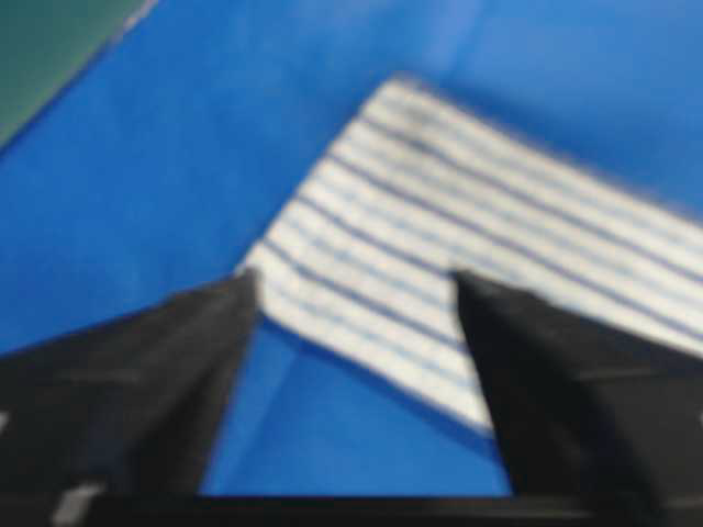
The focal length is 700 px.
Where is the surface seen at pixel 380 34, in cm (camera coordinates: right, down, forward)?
(2.0, -12.2, 38.3)

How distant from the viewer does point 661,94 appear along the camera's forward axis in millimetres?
363

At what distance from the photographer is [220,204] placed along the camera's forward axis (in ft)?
1.063

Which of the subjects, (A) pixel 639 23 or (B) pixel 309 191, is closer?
(B) pixel 309 191

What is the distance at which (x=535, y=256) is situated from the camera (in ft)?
1.019

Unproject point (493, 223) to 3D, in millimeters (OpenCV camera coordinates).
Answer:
(69, -16, 320)

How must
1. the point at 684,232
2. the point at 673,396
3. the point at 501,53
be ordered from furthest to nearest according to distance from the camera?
the point at 501,53 → the point at 684,232 → the point at 673,396

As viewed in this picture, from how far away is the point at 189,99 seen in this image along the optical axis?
354 mm

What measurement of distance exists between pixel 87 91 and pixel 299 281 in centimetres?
15.2

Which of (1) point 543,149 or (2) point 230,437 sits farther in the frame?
(1) point 543,149

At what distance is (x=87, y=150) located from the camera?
0.334 meters

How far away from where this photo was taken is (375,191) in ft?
1.079

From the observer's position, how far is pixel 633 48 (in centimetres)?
38.1

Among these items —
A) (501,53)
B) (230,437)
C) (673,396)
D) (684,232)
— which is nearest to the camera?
(673,396)

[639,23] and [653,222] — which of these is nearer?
[653,222]

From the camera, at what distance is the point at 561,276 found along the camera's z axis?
30.5cm

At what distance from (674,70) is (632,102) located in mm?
37

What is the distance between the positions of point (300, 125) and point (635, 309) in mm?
178

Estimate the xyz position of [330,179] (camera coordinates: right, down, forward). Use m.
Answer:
(-0.006, -0.037, 0.332)

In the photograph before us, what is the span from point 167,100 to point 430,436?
0.687 feet

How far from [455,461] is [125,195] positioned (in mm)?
188

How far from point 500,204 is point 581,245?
41 mm

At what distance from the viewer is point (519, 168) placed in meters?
0.337
